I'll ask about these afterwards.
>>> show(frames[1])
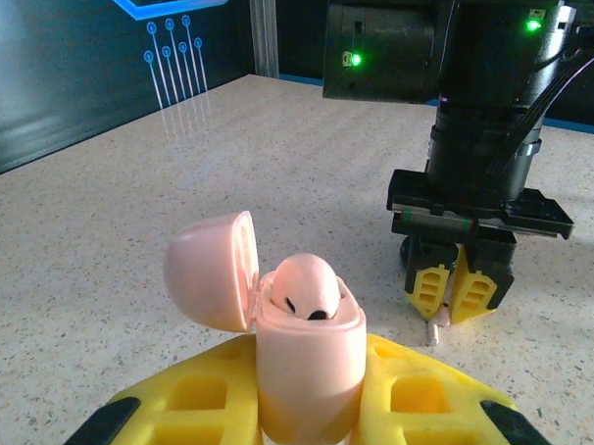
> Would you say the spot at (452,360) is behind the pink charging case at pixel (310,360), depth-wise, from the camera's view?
yes
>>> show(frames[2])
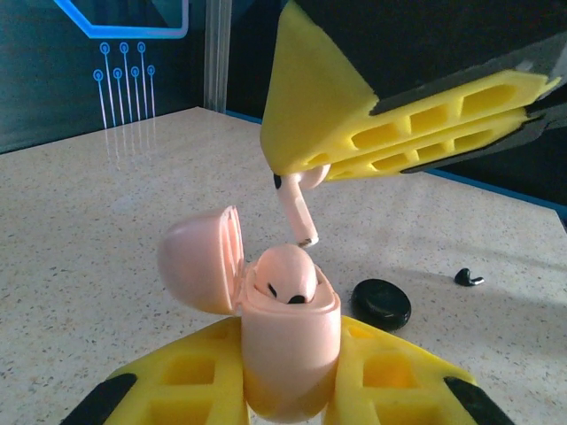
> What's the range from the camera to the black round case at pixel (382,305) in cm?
about 27.5 centimeters
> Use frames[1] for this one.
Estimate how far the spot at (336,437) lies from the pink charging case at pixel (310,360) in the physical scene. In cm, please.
about 1.7 centimeters
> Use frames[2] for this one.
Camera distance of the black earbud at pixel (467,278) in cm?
about 33.6 centimeters
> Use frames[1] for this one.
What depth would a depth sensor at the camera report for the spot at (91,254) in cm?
about 35.3 centimeters
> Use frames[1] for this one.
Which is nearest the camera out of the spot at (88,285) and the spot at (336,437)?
the spot at (336,437)
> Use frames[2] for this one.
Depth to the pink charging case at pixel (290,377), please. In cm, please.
about 6.2 centimeters
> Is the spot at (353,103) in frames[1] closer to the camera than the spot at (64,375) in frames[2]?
no
